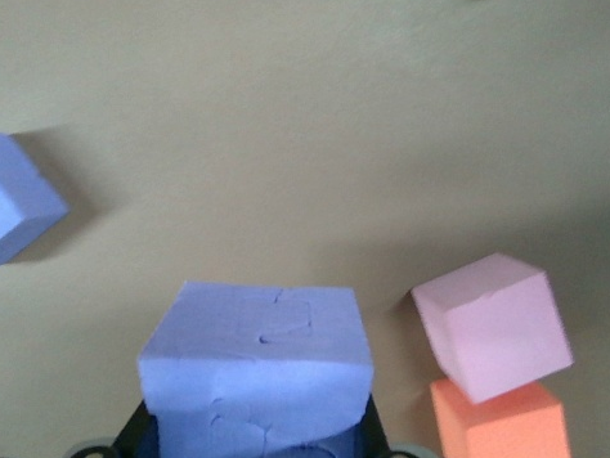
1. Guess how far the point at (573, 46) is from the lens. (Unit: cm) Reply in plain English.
The distance between the lens and the point at (573, 46) is 32.0 cm.
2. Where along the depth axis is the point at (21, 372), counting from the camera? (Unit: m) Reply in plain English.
Looking through the camera, the point at (21, 372) is about 0.325 m away.
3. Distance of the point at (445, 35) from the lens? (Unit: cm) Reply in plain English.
Looking through the camera, the point at (445, 35) is about 31.4 cm away.
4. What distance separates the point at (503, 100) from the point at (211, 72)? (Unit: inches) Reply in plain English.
Between the point at (503, 100) and the point at (211, 72), the distance is 7.3 in.
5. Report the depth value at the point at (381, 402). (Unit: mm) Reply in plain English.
The point at (381, 402) is at a depth of 343 mm.
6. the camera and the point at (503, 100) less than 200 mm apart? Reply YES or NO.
NO
